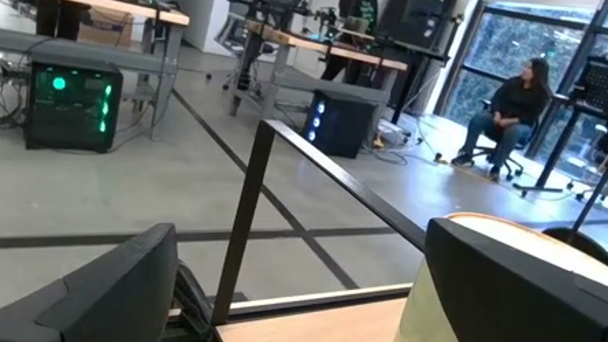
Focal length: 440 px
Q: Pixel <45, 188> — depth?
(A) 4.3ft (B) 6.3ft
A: (B)
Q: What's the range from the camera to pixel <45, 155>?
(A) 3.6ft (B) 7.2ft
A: (B)
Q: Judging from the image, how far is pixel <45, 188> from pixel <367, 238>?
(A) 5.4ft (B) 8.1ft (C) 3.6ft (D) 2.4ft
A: (A)
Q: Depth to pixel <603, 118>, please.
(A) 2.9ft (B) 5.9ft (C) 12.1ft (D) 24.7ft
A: (C)
